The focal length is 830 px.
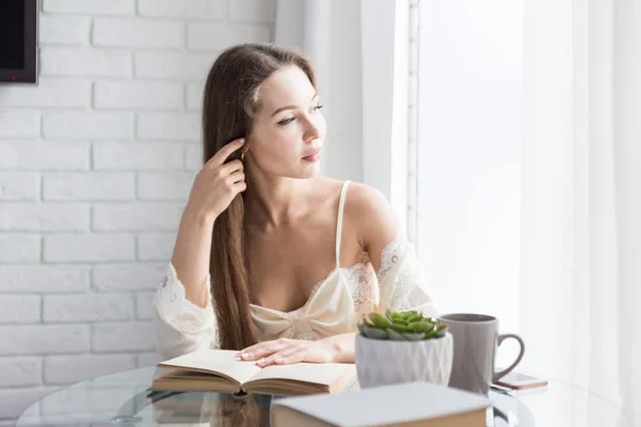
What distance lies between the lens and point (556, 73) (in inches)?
49.6

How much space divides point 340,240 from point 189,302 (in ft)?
1.16

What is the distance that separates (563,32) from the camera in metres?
1.25

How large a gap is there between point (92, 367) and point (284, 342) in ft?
4.36

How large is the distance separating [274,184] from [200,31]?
89 cm

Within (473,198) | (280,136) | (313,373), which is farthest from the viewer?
(473,198)

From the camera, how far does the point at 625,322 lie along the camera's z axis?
108 centimetres

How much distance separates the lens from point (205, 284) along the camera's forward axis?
1.63 metres

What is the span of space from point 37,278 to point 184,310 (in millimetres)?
1021

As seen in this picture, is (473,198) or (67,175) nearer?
(473,198)

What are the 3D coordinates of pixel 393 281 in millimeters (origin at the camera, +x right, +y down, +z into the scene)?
(145, 135, 1640)

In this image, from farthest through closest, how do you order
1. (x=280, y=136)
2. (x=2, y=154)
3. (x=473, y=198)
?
(x=2, y=154)
(x=473, y=198)
(x=280, y=136)

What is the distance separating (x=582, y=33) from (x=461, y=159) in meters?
0.81

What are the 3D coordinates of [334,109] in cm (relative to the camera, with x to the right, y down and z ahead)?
(4, -29, 227)

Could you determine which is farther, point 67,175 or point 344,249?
point 67,175

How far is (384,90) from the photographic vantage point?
2.10m

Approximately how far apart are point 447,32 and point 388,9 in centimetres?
18

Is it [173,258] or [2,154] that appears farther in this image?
[2,154]

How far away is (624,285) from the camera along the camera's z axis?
3.53 feet

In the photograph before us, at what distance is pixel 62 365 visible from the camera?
7.99 ft

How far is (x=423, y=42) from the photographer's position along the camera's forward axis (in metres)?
2.04

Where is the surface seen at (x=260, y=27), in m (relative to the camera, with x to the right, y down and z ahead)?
(-0.18, -0.57, 2.56)

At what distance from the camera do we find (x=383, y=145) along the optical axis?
211 centimetres
